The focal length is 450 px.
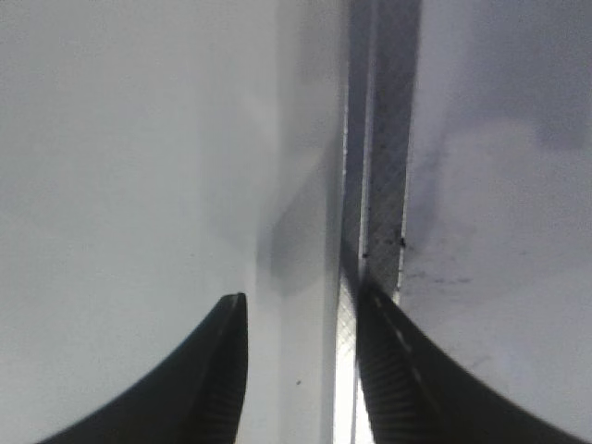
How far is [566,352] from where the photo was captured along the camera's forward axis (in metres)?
0.120

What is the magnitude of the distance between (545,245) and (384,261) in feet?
0.127

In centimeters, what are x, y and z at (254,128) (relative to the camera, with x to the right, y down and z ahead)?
(-1.0, -1.9, 11.0)

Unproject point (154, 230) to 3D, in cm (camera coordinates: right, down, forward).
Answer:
(-3.7, 0.6, 11.9)

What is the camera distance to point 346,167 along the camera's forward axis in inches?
4.35

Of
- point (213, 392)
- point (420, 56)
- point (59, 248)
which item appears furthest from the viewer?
point (59, 248)

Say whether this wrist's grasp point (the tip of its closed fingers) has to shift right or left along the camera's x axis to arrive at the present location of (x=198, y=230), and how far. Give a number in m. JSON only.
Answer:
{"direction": "left", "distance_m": 0.028}

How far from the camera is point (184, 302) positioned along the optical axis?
0.125m

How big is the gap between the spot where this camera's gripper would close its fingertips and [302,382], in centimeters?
1.8

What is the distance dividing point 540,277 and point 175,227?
3.68 inches

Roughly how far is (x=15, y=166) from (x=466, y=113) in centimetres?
11.1

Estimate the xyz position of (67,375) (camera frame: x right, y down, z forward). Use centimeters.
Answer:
(-6.7, 4.9, 13.4)

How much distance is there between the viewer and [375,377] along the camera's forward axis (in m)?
0.102

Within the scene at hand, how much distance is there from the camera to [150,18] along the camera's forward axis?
0.104 metres

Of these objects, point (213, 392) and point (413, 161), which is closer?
point (213, 392)

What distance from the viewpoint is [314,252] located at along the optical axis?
0.118 m

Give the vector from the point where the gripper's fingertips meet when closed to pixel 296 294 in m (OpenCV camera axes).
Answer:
(-0.003, -0.012, 0.002)

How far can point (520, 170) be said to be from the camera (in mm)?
107

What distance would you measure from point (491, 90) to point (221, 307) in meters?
0.079

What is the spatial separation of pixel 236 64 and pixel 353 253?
5.5 centimetres

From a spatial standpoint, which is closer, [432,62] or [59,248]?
[432,62]

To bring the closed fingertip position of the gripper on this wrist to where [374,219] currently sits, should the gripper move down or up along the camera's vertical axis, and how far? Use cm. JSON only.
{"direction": "up", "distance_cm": 3.2}

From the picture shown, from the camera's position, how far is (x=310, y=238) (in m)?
0.117

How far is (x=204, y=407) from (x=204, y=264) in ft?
0.170

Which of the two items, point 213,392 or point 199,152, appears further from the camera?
point 199,152

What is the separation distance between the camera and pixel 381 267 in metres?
0.117

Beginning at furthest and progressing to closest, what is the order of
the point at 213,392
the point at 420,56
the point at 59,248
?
1. the point at 59,248
2. the point at 420,56
3. the point at 213,392
